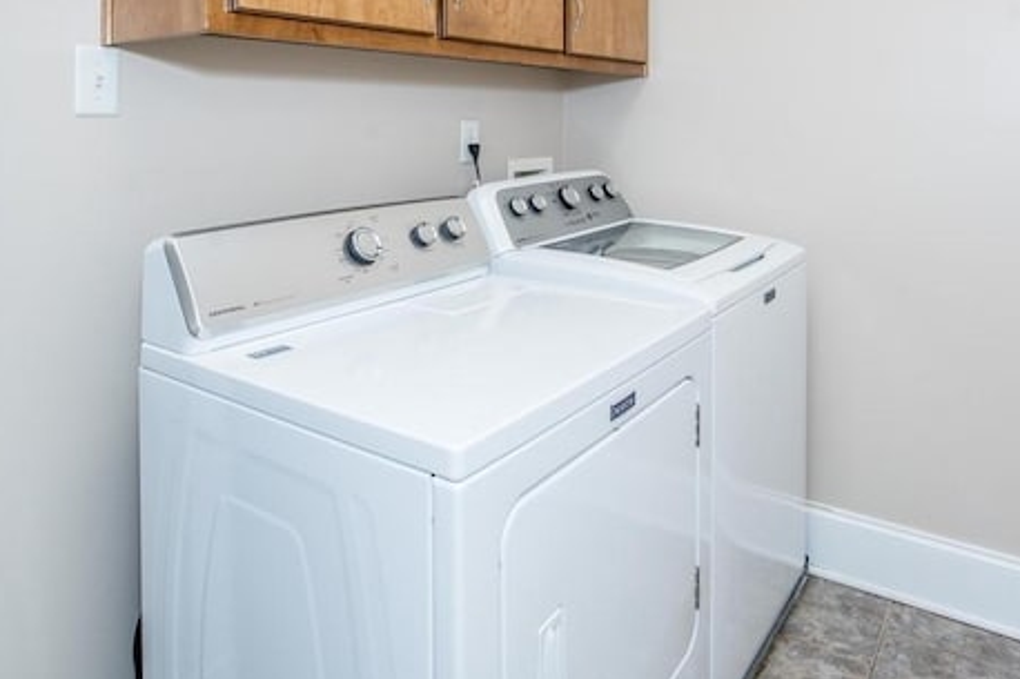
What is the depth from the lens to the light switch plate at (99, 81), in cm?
130.0
